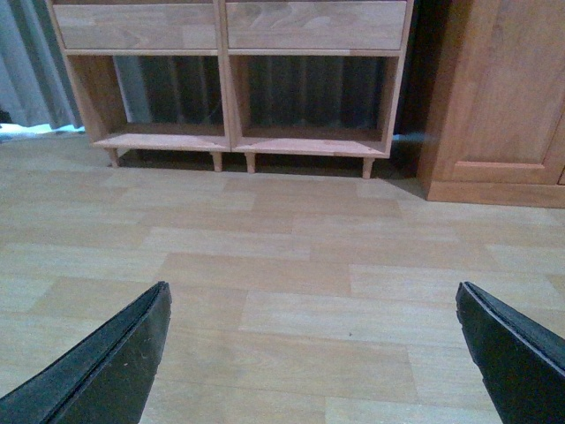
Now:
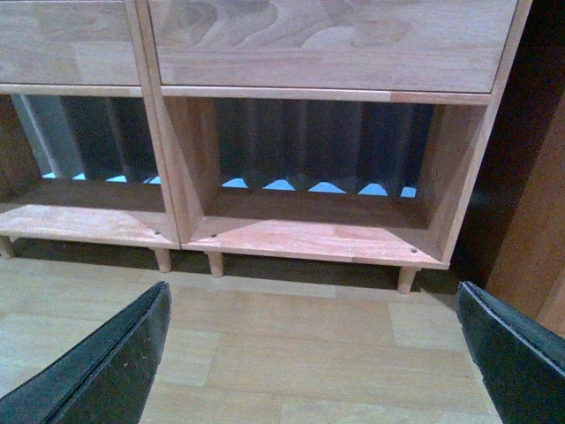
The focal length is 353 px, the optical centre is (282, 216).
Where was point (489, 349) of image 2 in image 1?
on the gripper
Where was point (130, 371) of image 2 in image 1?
on the gripper
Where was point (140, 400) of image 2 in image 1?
on the gripper
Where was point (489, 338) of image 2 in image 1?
on the gripper
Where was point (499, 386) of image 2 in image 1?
on the gripper
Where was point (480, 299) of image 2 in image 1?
on the gripper
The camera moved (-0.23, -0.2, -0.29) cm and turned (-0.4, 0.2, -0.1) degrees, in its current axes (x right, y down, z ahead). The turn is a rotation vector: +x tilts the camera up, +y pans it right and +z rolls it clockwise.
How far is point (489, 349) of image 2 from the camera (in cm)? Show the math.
Match in image 1: it moves with the camera, so can't triangulate
Depth by eye ~ 8.7 cm
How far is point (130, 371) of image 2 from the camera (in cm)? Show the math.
Match in image 1: it moves with the camera, so can't triangulate
Depth by eye ~ 7.9 cm
